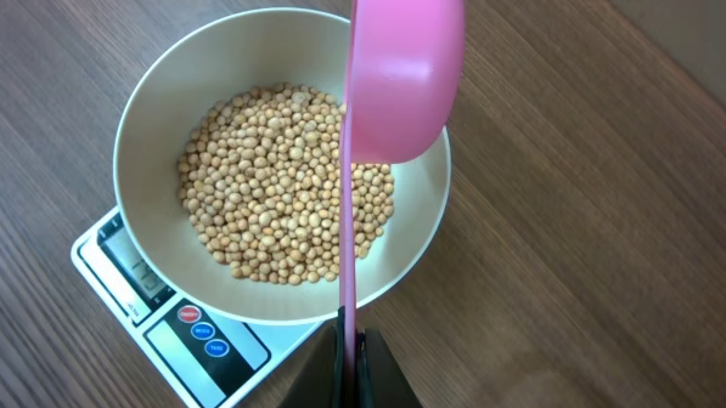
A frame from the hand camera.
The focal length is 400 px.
Not the pixel distance, the real one: how far is the pink scoop located at (401,68) from the spot at pixel (560,248)? (Unit: cm) Round it.
Answer: I get 26 centimeters.
Not the pixel distance, the real one: how far is the spot at pixel (200,400) from the spot at pixel (50,398)? (Unit: cm) Round it.
Answer: I get 10 centimeters.
Not the pixel distance, the real one: how far is the spot at pixel (128,341) from the spot at pixel (331,90)? (Unit: cm) Round it.
Answer: I get 22 centimeters.
Not the pixel distance, the real one: how far is the spot at pixel (140,134) from the spot at pixel (248,111)? (Unit: cm) Round it.
Answer: I get 6 centimeters.
The spot at pixel (50,398) and the pink scoop located at (401,68): which is further from the camera?
Answer: Looks like the spot at pixel (50,398).
distance from camera to the spot at pixel (140,134)? (Unit: cm) Round it.
Answer: Around 20 centimeters.
What's the range from the camera to the spot at pixel (560,248)? (Unit: cm) Round it.
Answer: 31 centimeters.
Estimate the camera's range to the spot at pixel (248,111). (Unit: cm) Round it.
Answer: Depth: 24 centimeters.
